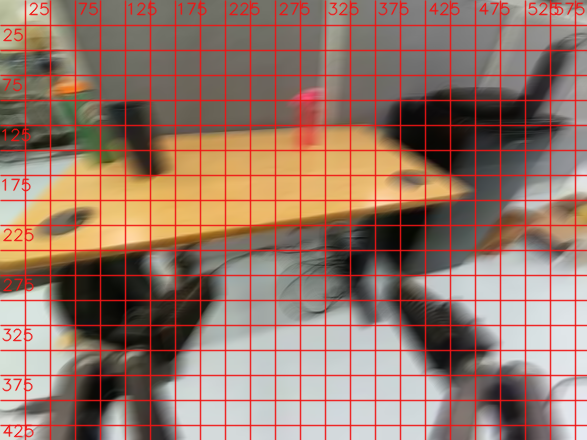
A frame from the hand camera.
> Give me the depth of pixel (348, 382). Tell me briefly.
Pixel (348, 382) lies at roughly 808 mm from the camera.
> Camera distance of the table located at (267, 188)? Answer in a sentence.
From where the picture was taken, the table located at (267, 188) is about 593 mm away.
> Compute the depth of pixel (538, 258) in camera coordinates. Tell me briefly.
The range from the camera to pixel (538, 258) is 1359 mm.
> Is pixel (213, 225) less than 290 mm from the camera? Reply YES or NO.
NO
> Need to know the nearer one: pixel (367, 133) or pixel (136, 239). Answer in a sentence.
Of pixel (367, 133) and pixel (136, 239), nearest the camera position is pixel (136, 239).
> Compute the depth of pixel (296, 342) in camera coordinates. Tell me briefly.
Judging by eye, pixel (296, 342) is 911 mm from the camera.
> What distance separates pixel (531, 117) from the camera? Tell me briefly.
The distance from the camera to pixel (531, 117) is 797 mm.
